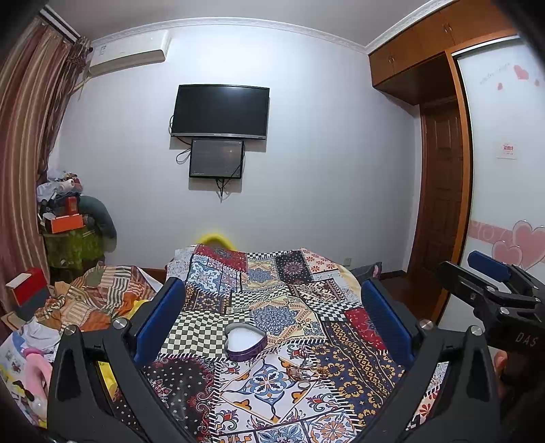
> Please estimate how far the heart-shaped box at (x=246, y=341) lies from the jewelry at (x=305, y=370). Answer in a sentence.
They're about 0.16 meters apart.
> The spot at (x=169, y=233) to the spot at (x=147, y=274), how far? Tell me briefly.
About 0.64 meters, straight-line.
> camera to the jewelry at (x=305, y=370) distance pls
Tell me briefly.
Maybe 0.31 meters.
> Which of these is closer to the viewer: the heart-shaped box at (x=246, y=341) or the spot at (x=259, y=77)? Tell me briefly.
Going with the heart-shaped box at (x=246, y=341).
> Which sits in front relative to the camera, the spot at (x=147, y=274) or the spot at (x=172, y=81)? Tell me briefly.
Going with the spot at (x=147, y=274).
